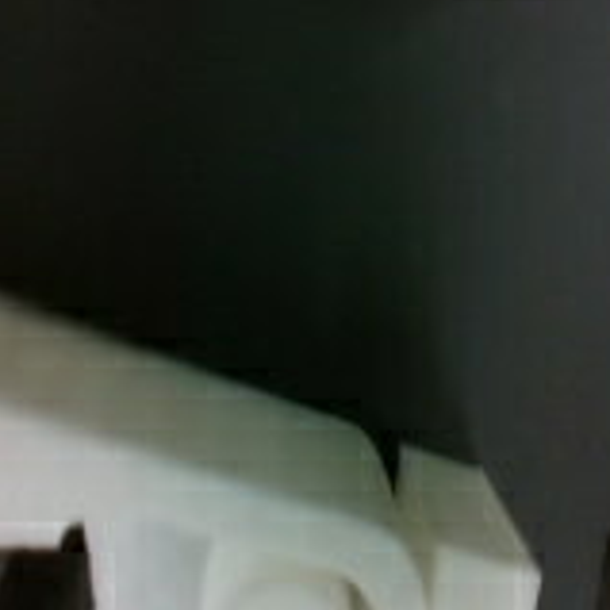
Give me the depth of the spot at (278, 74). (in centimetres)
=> Its depth is about 12.9 centimetres.
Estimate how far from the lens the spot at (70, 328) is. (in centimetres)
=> About 13.1 centimetres from the camera.
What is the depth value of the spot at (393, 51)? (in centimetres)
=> The depth is 13.1 centimetres.
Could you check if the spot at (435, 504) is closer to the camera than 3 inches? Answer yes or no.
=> No.
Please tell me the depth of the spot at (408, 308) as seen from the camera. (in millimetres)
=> 139 millimetres or so.
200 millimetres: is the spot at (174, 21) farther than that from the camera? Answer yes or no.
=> No.
